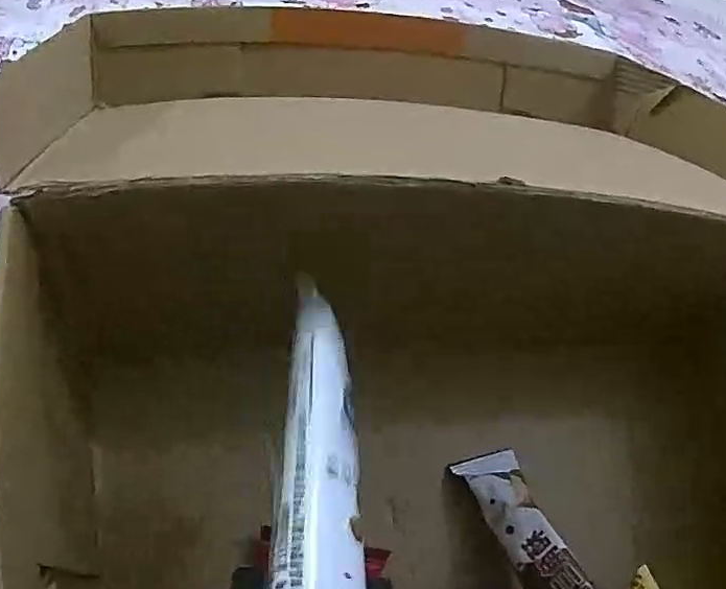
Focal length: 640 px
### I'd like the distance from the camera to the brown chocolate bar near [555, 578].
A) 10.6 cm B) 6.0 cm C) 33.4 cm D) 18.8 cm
D

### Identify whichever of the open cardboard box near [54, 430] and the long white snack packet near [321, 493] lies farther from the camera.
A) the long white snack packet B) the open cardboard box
B

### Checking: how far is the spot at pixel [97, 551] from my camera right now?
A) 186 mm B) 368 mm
A

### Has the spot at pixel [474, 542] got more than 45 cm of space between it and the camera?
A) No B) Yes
A

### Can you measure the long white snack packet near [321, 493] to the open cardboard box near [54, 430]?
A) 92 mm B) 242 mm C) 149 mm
A

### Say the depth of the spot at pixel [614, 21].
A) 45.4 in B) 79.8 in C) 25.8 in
C

